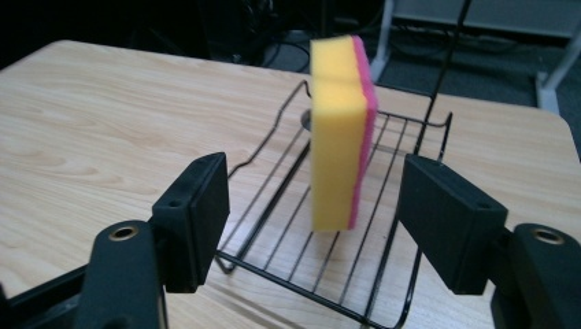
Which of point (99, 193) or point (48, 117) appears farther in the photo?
point (48, 117)

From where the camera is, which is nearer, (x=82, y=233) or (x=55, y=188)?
(x=82, y=233)

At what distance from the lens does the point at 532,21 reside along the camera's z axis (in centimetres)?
126.8

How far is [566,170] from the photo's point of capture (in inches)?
10.77

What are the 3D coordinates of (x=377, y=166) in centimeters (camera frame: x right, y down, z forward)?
(8.6, 0.2, 29.4)

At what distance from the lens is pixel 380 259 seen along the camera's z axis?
9.13 inches

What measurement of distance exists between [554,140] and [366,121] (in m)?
0.284

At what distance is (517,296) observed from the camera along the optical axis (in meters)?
0.062

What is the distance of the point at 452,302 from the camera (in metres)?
0.208

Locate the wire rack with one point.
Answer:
(382,288)

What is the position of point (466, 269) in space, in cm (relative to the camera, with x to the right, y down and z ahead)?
(4.3, 2.5, 7.2)

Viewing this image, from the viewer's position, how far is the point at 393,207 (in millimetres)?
262

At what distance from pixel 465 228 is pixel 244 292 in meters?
0.189

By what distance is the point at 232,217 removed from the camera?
0.270 meters

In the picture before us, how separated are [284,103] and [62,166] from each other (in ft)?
0.866

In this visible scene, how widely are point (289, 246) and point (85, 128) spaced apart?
31.0 centimetres

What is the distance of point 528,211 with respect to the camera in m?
0.250

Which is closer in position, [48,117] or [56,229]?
[56,229]
